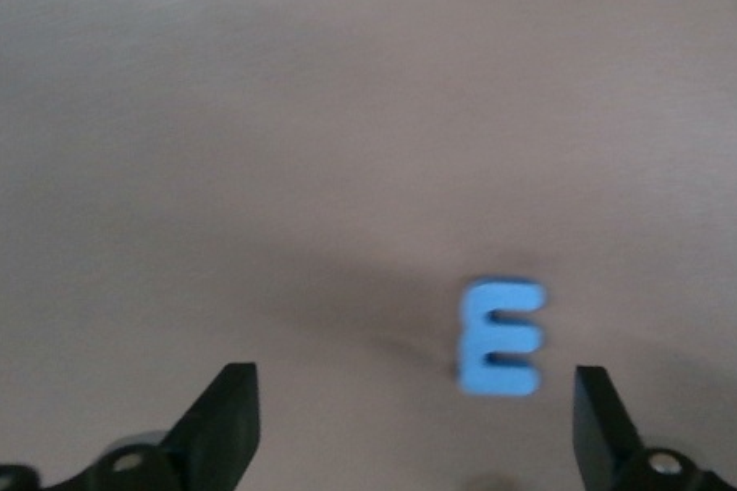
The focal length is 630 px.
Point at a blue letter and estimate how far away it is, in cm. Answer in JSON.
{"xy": [490, 335], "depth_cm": 19.7}
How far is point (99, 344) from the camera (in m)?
0.20
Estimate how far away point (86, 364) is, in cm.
20.4
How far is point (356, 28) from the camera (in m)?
0.19
